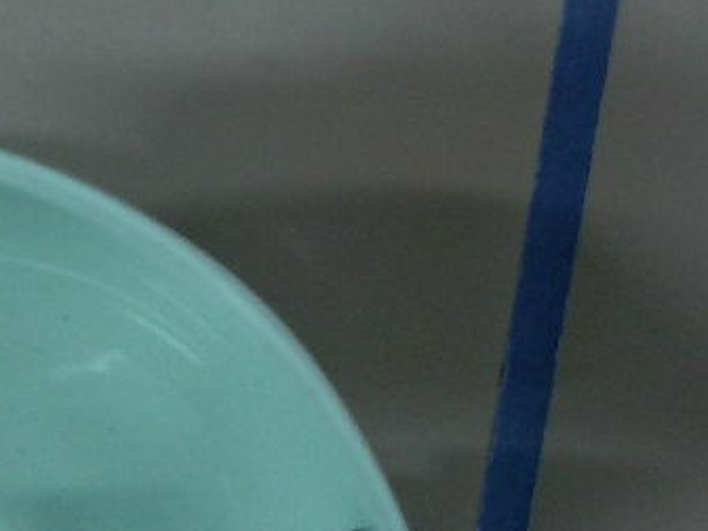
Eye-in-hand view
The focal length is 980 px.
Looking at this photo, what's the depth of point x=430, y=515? 18.8 cm.
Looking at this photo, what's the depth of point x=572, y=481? 18.8 cm.
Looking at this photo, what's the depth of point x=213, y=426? 16.9 cm.
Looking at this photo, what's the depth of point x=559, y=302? 18.4 cm.
